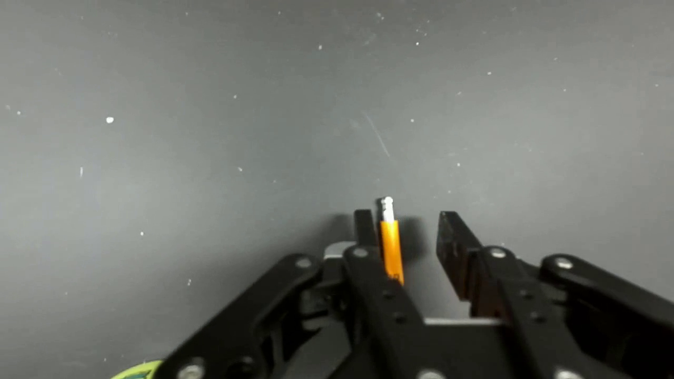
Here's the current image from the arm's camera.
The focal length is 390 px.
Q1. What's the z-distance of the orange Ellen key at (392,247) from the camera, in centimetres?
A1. Depth: 17.6 cm.

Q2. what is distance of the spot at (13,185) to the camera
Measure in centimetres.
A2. Somewhere near 16.1 cm.

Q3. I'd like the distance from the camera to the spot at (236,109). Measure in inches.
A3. Depth: 7.0 in.

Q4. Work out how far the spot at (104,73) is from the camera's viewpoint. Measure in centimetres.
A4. The depth is 17.0 cm.

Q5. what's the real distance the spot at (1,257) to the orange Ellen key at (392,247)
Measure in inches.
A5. ~6.4 in

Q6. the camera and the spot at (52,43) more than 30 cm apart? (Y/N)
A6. N.

